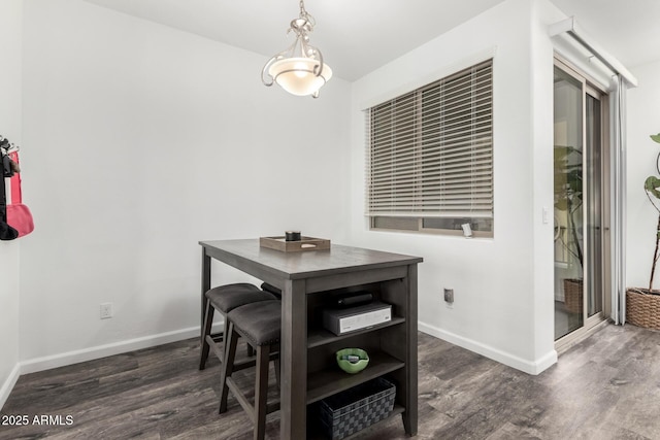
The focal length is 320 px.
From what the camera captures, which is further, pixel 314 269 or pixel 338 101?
pixel 338 101

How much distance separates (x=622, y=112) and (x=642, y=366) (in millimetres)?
2308

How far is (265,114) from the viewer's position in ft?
10.6

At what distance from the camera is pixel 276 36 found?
2.88m

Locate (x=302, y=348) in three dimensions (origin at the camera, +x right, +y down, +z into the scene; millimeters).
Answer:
(-110, 518, 1297)

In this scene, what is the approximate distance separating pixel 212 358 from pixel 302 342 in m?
1.50

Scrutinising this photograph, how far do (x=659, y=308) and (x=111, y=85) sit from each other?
5.10 metres

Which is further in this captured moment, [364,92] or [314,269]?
[364,92]

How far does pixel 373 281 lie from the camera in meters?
1.52

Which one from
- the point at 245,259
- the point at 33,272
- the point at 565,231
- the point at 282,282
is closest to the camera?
the point at 282,282

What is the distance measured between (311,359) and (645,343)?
2996mm

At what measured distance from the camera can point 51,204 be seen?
2.28m

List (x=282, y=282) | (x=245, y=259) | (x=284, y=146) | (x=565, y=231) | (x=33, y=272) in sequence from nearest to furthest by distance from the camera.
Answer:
1. (x=282, y=282)
2. (x=245, y=259)
3. (x=33, y=272)
4. (x=565, y=231)
5. (x=284, y=146)

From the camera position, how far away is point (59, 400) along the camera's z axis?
1.90m

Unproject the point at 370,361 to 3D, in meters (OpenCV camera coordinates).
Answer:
(0.21, 0.72, 1.65)

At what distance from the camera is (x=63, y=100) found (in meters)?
2.32

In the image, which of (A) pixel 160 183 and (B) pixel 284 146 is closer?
(A) pixel 160 183

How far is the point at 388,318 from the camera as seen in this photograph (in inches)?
60.9

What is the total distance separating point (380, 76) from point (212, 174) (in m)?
2.06

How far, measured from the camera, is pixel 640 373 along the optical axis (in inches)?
87.0

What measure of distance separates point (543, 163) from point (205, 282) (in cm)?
260

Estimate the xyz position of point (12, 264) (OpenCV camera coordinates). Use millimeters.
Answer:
(-2019, 282, 2053)

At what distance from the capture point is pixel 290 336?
1278 mm
